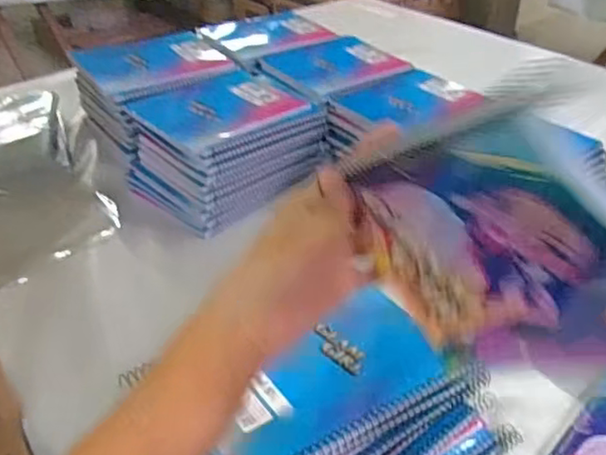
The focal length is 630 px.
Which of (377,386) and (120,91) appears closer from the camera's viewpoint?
(377,386)

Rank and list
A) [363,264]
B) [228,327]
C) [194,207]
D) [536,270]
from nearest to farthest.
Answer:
[536,270] → [228,327] → [363,264] → [194,207]

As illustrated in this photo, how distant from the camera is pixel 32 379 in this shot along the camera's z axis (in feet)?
2.015

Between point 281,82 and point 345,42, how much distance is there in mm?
214

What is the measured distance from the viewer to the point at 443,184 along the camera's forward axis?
0.279m

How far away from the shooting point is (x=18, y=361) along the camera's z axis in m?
0.636

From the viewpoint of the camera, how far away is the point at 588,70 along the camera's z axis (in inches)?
46.78

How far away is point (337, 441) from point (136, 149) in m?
0.581

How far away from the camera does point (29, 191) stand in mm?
858

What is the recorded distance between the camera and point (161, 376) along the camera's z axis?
345 mm

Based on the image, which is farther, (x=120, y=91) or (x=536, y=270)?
(x=120, y=91)

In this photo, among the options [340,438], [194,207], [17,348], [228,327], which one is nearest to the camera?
[228,327]

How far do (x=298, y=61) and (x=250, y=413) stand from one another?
66.7cm

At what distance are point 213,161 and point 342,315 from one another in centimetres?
30.6

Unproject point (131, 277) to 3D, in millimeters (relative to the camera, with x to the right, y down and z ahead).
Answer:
(-199, 58, 752)

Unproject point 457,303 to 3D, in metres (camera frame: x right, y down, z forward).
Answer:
(0.088, 0.043, 0.351)

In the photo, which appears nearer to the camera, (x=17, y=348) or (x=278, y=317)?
(x=278, y=317)

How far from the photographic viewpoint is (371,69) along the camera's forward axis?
978mm

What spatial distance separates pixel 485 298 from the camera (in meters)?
0.329

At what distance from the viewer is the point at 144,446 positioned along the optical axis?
330mm

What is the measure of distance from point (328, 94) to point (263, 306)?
23.35 inches

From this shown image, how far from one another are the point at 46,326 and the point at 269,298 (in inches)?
16.68

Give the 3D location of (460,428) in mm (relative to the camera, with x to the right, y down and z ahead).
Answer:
(134, 171, 531)
